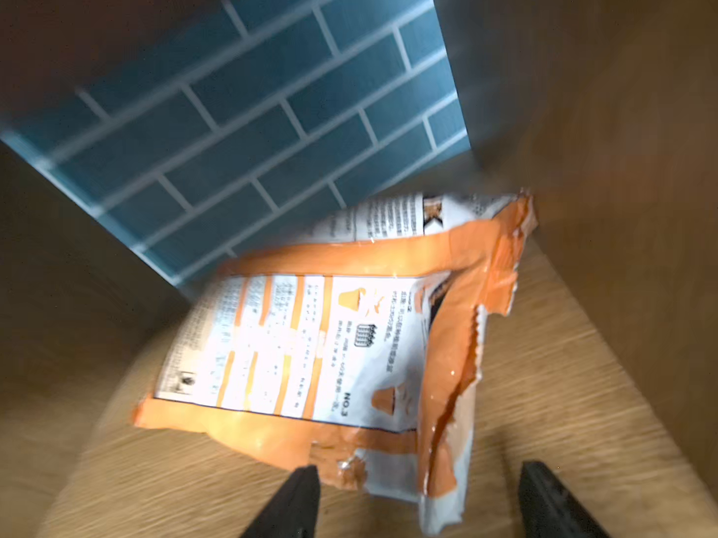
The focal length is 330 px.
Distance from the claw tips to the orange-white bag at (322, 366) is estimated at 60 mm.
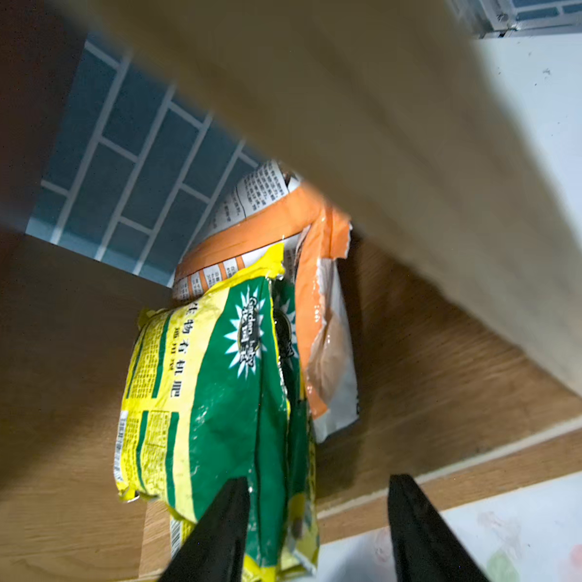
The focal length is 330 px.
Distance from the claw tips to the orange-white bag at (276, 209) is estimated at 104 mm.
